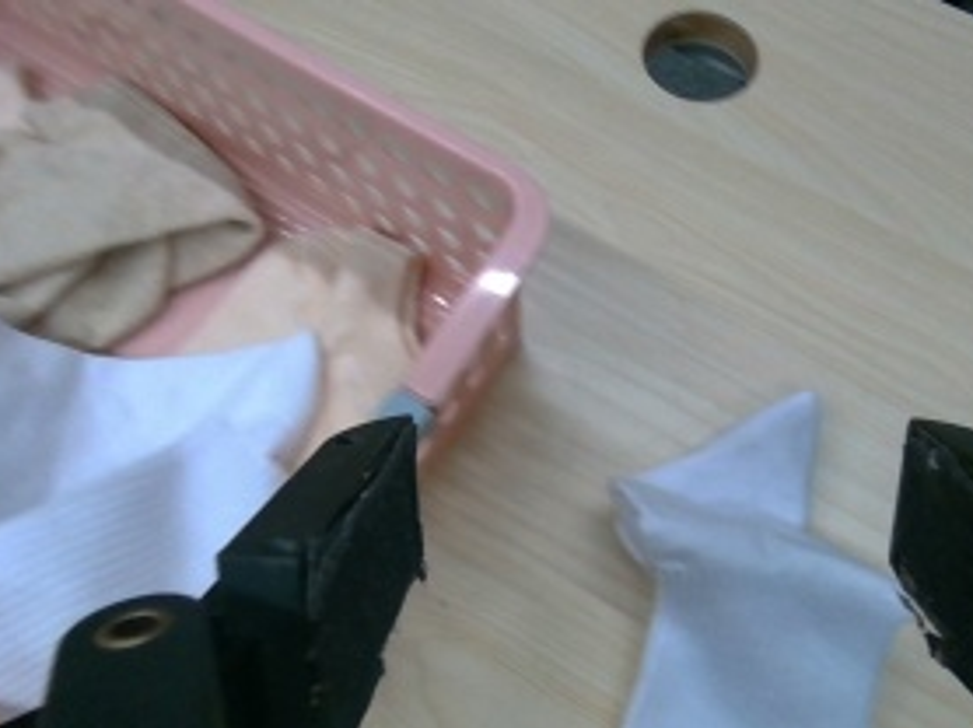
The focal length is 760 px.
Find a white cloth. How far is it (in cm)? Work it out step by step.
Location: (778, 617)
Endpoints: (655, 615), (897, 623)
Size in pixels = sqrt((897 - 655)^2 + (623 - 615)^2) = 242 px
Physical size ≈ 6.9 cm
Distance from the camera = focal length * physical size / size in pixels = 760 * 6.9 / 242 = 21.7 cm
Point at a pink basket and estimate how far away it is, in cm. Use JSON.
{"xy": [348, 162], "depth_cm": 24.2}
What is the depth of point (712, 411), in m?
0.268
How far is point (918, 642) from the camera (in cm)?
24.4
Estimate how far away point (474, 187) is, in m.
0.211
